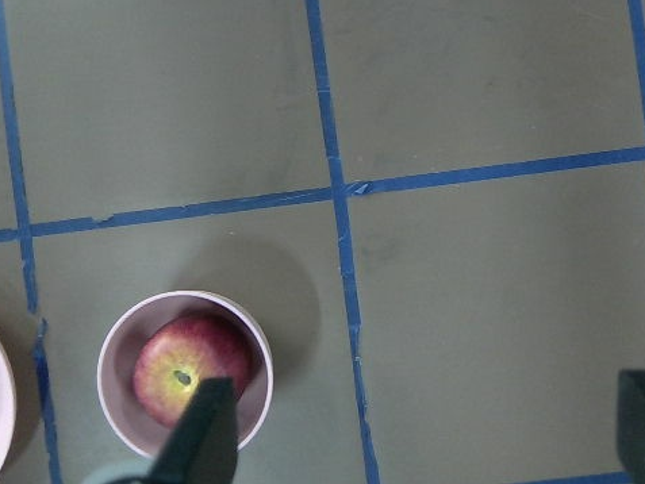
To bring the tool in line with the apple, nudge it left.
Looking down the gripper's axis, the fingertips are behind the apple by twenty-four centimetres.
